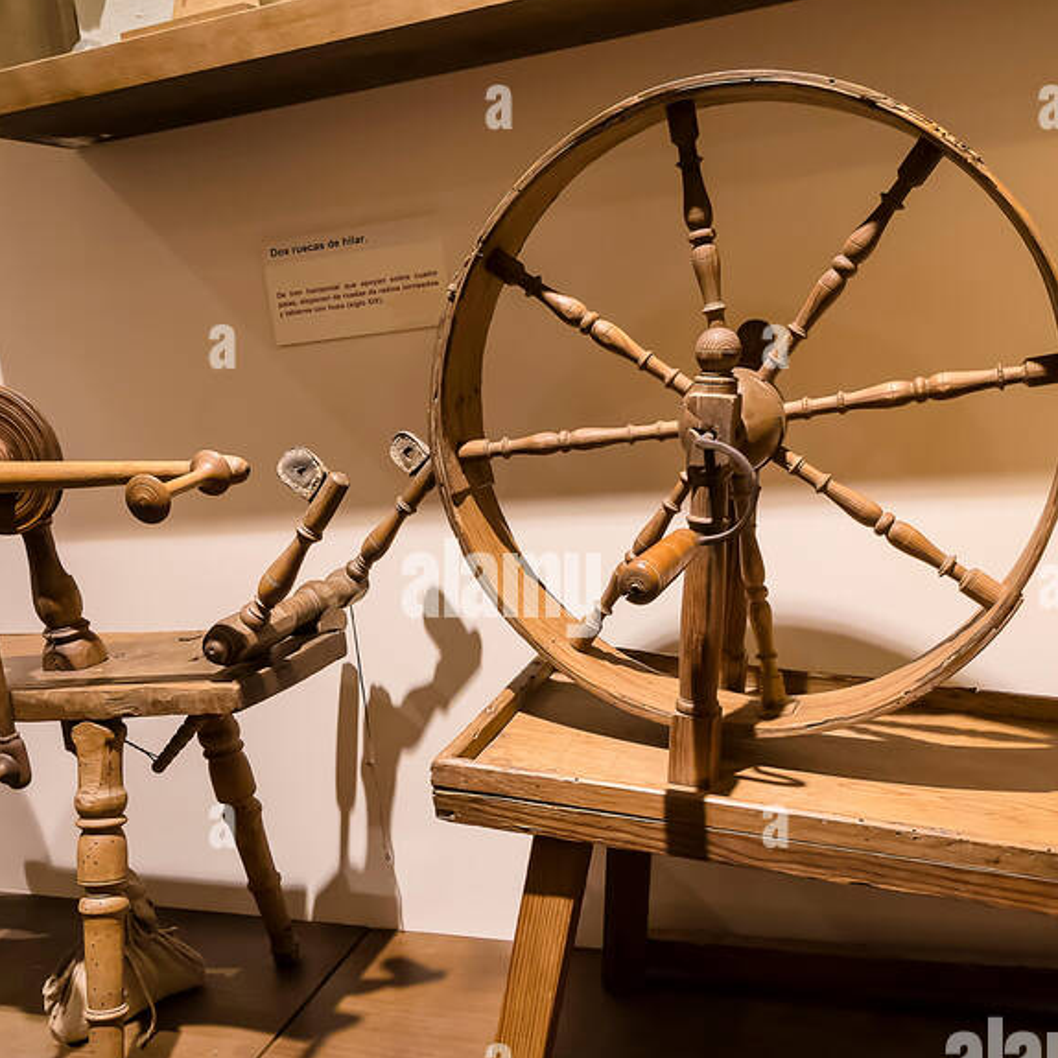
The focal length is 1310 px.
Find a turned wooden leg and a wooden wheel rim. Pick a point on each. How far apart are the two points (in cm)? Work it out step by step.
Turned wooden leg: pixel (104, 928), depth ≈ 110.7 cm
Wooden wheel rim: pixel (469, 410), depth ≈ 105.3 cm
Difference across the image ≈ 52.7 cm
Depth difference = 110.7 − 105.3 = 5.4 cm
Straight-line distance = √(difference across the image² + depth difference²) = √(52.7² + 5.4²) = 53.0 cm
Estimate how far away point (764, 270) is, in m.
1.14
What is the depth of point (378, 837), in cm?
143.7
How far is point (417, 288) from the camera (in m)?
1.25
